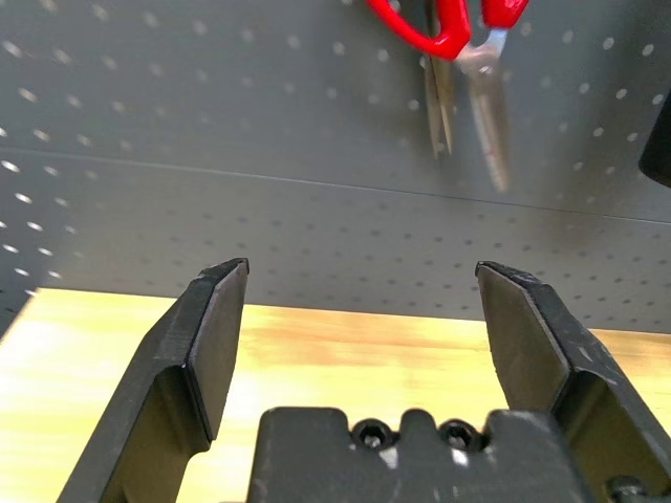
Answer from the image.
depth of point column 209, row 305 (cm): 9.5
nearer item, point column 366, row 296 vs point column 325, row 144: point column 325, row 144
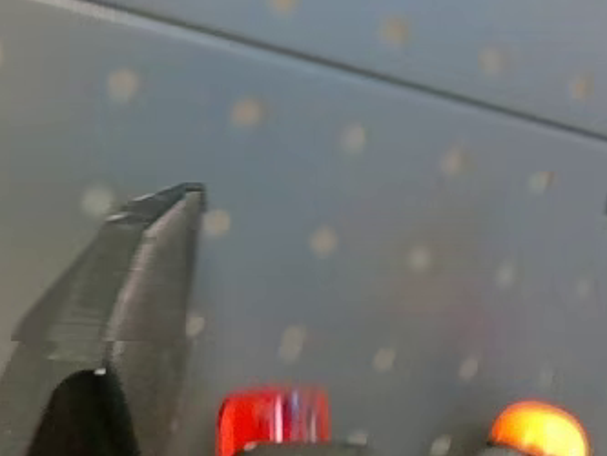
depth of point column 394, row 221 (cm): 16.4
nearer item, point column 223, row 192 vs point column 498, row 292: point column 223, row 192
